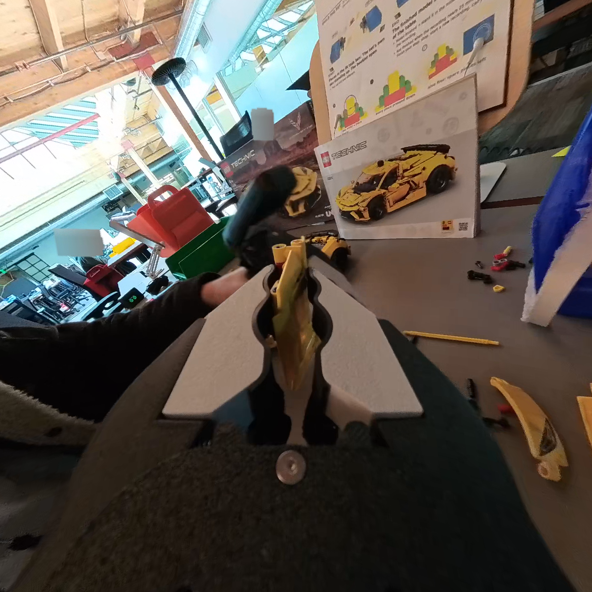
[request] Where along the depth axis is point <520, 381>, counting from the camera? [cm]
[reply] About 20.6 centimeters.
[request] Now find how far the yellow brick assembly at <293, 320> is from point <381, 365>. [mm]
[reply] About 59 millimeters.
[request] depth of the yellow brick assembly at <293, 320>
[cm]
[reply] About 12.7 centimeters.
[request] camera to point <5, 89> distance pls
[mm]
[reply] About 3406 millimeters.
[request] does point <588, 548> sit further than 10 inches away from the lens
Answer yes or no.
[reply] No.
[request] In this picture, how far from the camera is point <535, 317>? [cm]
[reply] About 20.7 centimeters.
